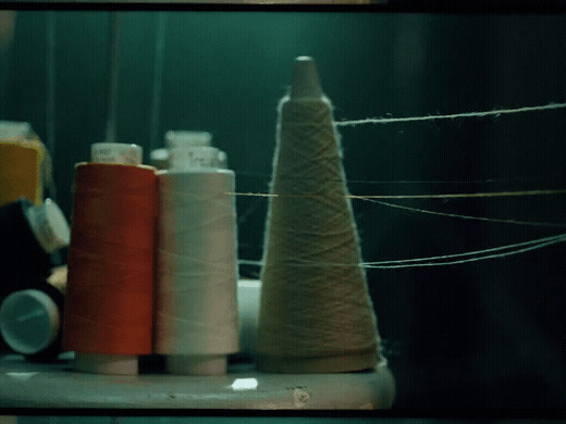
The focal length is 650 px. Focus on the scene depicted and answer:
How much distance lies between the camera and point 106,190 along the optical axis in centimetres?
47

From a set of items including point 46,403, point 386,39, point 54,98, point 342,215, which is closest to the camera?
point 46,403

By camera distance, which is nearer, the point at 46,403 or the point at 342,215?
the point at 46,403

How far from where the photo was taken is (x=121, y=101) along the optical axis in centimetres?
69

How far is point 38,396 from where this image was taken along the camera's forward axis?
0.43 metres

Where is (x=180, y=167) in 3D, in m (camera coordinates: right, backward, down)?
(-0.08, -0.49, -0.03)

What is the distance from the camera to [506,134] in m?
0.49

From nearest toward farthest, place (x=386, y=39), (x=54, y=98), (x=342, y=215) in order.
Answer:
(x=342, y=215) < (x=386, y=39) < (x=54, y=98)

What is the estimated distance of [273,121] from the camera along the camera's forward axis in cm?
56

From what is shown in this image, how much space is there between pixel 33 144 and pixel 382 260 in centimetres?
37

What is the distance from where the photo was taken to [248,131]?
0.58 metres

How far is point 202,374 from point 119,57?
37cm

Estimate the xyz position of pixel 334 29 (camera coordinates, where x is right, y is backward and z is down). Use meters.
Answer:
(0.04, -0.54, -0.15)

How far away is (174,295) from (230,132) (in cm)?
19

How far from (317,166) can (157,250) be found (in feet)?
0.45

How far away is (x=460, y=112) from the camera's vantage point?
0.47 meters

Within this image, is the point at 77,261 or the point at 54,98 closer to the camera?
the point at 77,261

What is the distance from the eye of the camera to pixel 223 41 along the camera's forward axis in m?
0.58

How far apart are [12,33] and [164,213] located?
0.40m

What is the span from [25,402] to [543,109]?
42cm

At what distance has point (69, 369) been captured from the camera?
1.61 ft

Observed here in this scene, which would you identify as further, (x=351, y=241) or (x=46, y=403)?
(x=351, y=241)

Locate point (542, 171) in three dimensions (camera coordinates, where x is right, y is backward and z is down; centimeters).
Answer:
(20, -49, -3)
